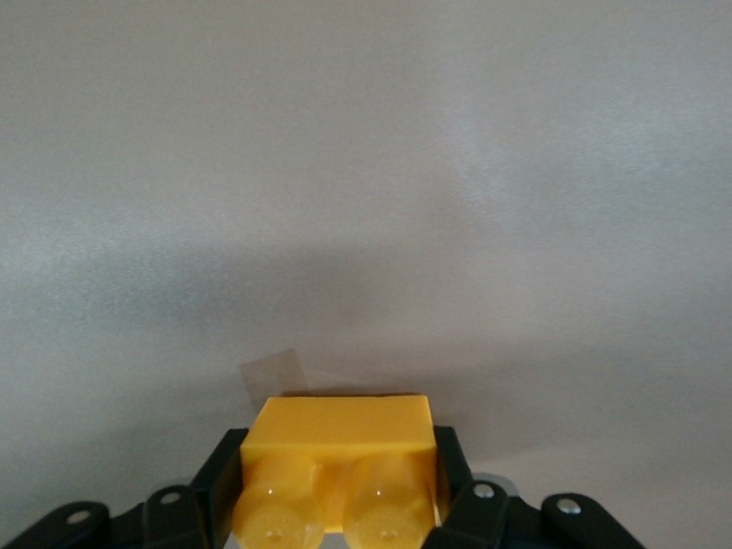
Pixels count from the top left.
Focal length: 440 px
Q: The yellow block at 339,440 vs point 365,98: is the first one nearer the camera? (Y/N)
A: Y.
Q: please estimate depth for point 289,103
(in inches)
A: 6.6 in.
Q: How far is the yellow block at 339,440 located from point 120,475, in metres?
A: 0.106 m.
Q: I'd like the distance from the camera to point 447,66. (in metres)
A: 0.164 m.
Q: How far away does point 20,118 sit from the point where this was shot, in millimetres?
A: 169 mm.
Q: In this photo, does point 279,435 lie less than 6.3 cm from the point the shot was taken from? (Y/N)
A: N.
